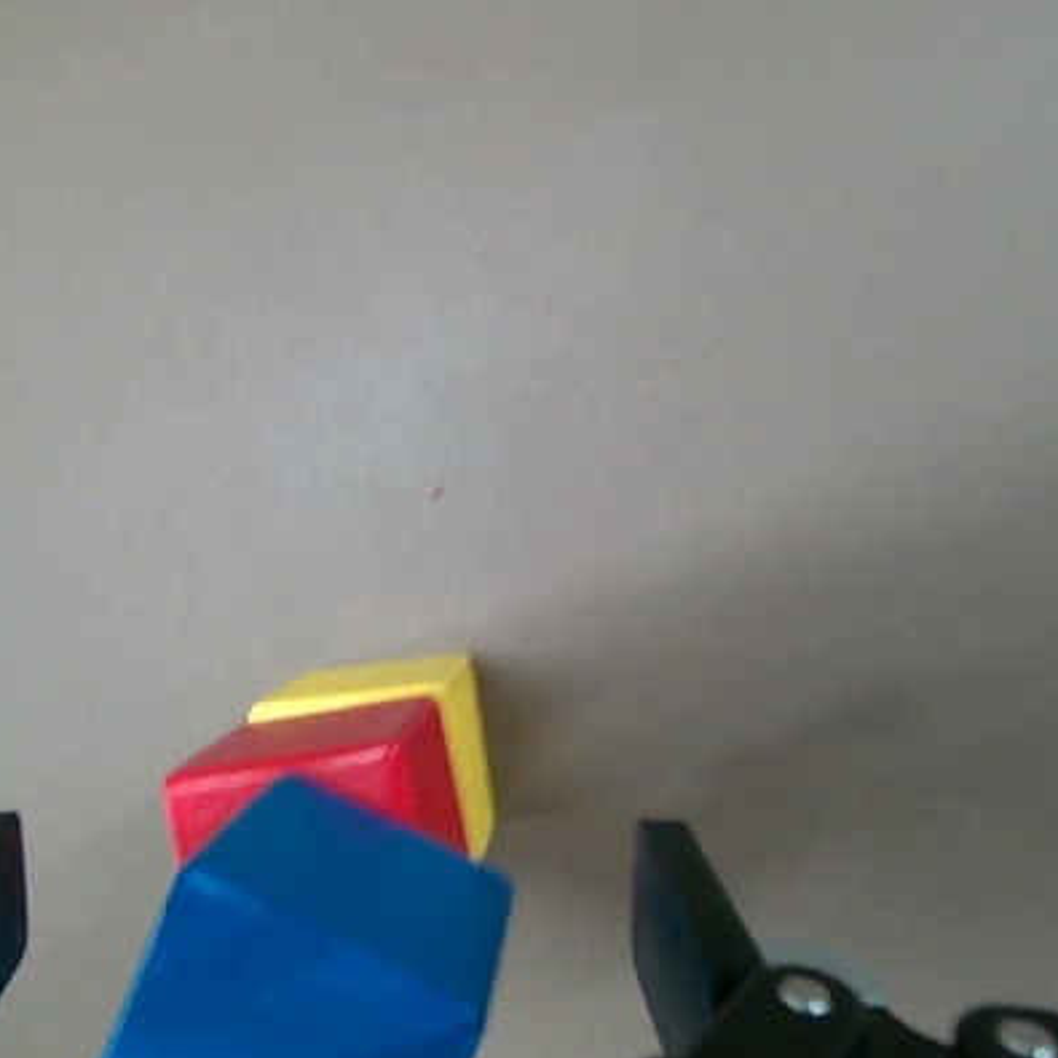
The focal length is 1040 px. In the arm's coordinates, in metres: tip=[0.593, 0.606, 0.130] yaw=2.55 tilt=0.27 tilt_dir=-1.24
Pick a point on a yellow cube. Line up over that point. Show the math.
Yellow cube: at (451, 705)
Where the gripper would land: (340, 847)
Offset right in the picture: about 0.003 m
Offset up in the picture: about 0.007 m
Picture right, in the arm's axes = (cos(yaw), sin(yaw)) = (cos(2.55), sin(2.55)) = (-0.830, 0.558)
Picture up, in the arm's axes = (-sin(yaw), cos(yaw)) = (-0.558, -0.830)
Move = offset right * picture right + offset up * picture up = 0.003 * (-0.830, 0.558) + 0.007 * (-0.558, -0.830) = (-0.006, -0.004) m
New position = tip + move = (0.593, 0.606) + (-0.006, -0.004) = (0.587, 0.602) m
Length of the move = sqrt((-0.006)^2 + (-0.004)^2) = 0.007 m
Lined up before the move (within 0.02 m)? 0.007 < 0.02, so yes
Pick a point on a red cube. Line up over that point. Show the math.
Red cube: at (368, 756)
Where the gripper would land: (340, 847)
Offset right in the picture: about -0.004 m
Offset up in the picture: about 0.007 m
Picture right, in the arm's axes = (cos(yaw), sin(yaw)) = (cos(2.55), sin(2.55)) = (-0.830, 0.558)
Picture up, in the arm's axes = (-sin(yaw), cos(yaw)) = (-0.558, -0.830)
Move = offset right * picture right + offset up * picture up = -0.004 * (-0.830, 0.558) + 0.007 * (-0.558, -0.830) = (-0.001, -0.008) m
New position = tip + move = (0.593, 0.606) + (-0.001, -0.008) = (0.592, 0.598) m
Length of the move = sqrt((-0.001)^2 + (-0.008)^2) = 0.008 m
Lined up before the move (within 0.02 m)? 0.008 < 0.02, so yes
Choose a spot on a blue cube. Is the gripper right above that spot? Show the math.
Blue cube: at (306, 976)
Where the gripper would land: (340, 847)
Offset right in the picture: about 0.002 m
Offset up in the picture: about -0.011 m
Picture right, in the arm's axes = (cos(yaw), sin(yaw)) = (cos(2.55), sin(2.55)) = (-0.830, 0.558)
Picture up, in the arm's axes = (-sin(yaw), cos(yaw)) = (-0.558, -0.830)
Move = offset right * picture right + offset up * picture up = 0.002 * (-0.830, 0.558) + (-0.011) * (-0.558, -0.830) = (0.004, 0.010) m
New position = tip + move = (0.593, 0.606) + (0.004, 0.010) = (0.597, 0.616) m
Length of the move = sqrt(0.004^2 + 0.010^2) = 0.011 m
Lined up (within 0.02 m)? 0.011 < 0.02, so yes
